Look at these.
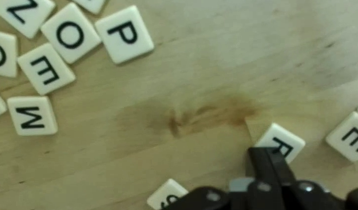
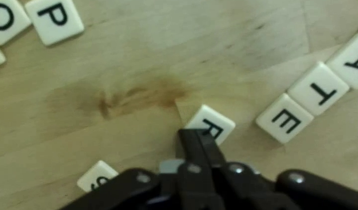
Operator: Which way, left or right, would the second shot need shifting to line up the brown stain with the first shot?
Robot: Right.
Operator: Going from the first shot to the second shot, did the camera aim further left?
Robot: No.
